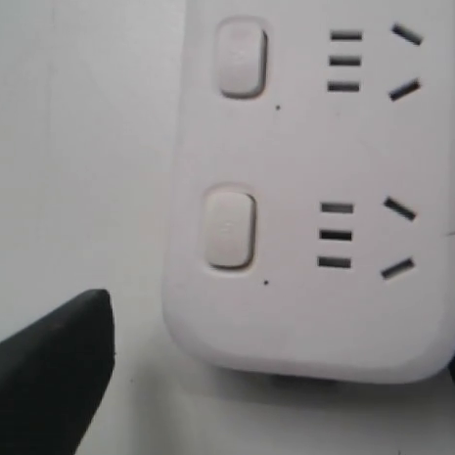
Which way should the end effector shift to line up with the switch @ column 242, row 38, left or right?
left

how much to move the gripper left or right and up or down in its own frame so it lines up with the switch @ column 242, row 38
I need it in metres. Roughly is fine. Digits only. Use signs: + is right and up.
(-0.01, 0.07)

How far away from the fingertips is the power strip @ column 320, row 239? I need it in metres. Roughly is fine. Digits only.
0.03

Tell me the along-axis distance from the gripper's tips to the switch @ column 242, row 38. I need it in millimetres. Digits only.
27

